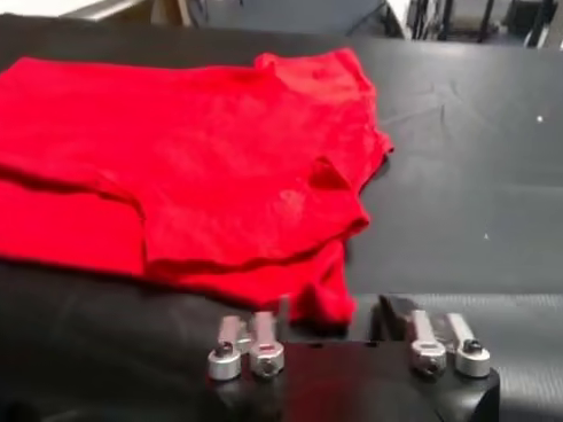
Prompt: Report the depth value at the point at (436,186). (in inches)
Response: approximately 13.9 inches

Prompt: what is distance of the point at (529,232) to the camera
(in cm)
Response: approximately 29.7 centimetres

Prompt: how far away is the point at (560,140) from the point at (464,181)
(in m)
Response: approximately 0.148 metres

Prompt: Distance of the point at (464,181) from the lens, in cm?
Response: approximately 35.6 centimetres

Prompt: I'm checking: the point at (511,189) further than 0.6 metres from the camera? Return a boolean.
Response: false

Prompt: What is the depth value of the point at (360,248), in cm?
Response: approximately 30.2 centimetres

